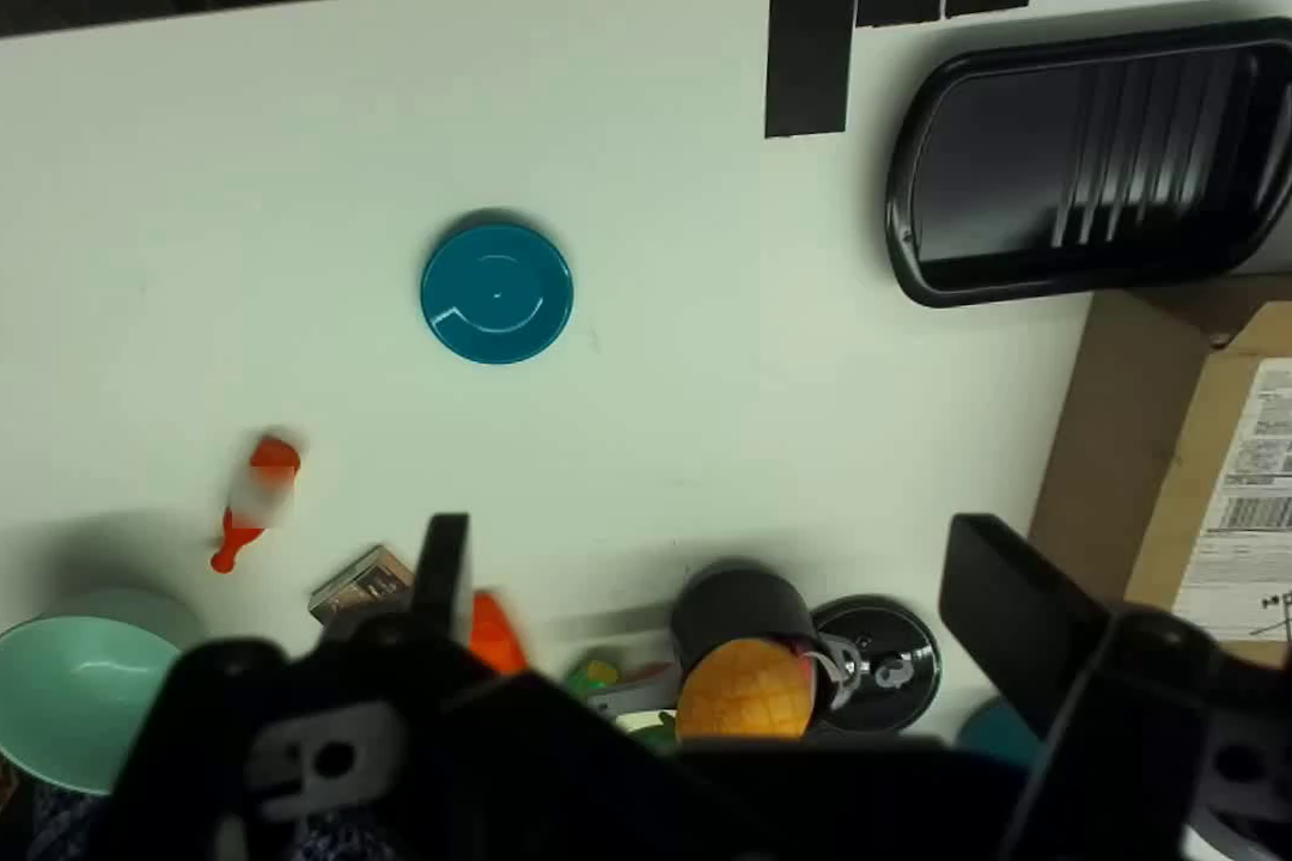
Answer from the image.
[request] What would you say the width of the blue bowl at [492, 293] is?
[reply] Just about 9.8 cm.
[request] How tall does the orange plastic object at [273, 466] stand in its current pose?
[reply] It stands 2.0 cm high.
